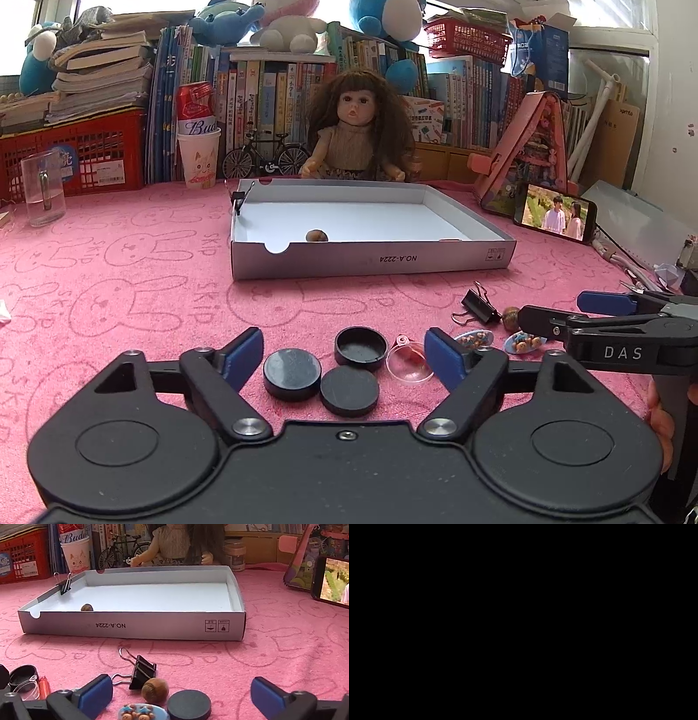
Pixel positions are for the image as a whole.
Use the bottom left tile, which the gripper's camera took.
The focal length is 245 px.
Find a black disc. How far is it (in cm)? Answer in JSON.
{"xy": [189, 707], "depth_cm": 17.4}
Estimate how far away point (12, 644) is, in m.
0.275
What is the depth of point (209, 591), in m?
0.424
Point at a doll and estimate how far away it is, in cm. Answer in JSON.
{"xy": [180, 531], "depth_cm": 51.6}
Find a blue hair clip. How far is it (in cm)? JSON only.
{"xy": [144, 715], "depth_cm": 16.0}
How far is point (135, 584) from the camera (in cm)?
48.8
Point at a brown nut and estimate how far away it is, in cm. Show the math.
Pixel: (155, 689)
Endpoints: (142, 687), (168, 695)
Span in the image = √((168 - 142)² + (695 - 687)²) = 27 px
True span ≈ 2.1 cm
Depth = focal length · true span / span in the image = 245 · 2.1 / 27 = 19.1 cm
